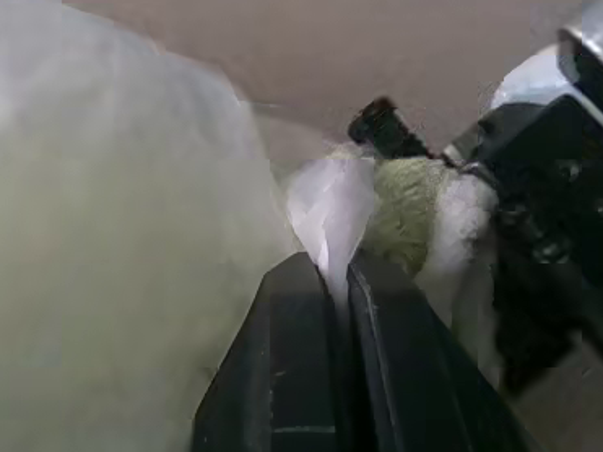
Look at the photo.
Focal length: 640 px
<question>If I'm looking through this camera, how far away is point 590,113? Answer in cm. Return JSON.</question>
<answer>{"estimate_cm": 12.1}</answer>
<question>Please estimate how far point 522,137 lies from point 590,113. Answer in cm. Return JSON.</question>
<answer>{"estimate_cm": 1.2}</answer>
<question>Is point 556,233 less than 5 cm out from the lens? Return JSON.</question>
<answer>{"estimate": false}</answer>
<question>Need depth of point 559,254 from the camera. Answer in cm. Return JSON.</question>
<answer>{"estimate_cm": 12.8}</answer>
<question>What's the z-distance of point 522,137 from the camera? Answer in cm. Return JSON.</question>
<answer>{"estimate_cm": 12.5}</answer>
